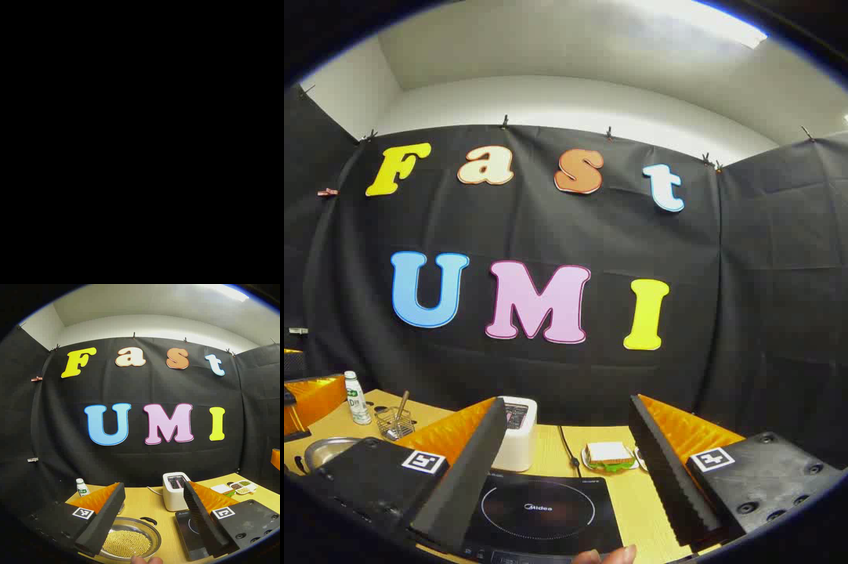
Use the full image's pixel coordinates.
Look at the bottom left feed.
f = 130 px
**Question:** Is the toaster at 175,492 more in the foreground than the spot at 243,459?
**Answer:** Yes.

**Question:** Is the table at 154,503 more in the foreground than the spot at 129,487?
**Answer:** Yes.

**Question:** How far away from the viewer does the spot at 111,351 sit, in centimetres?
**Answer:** 87.0 cm.

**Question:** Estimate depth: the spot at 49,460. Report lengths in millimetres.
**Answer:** 777 mm.

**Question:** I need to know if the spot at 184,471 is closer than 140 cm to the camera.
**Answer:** Yes.

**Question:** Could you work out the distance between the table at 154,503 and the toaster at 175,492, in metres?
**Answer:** 0.207 m.

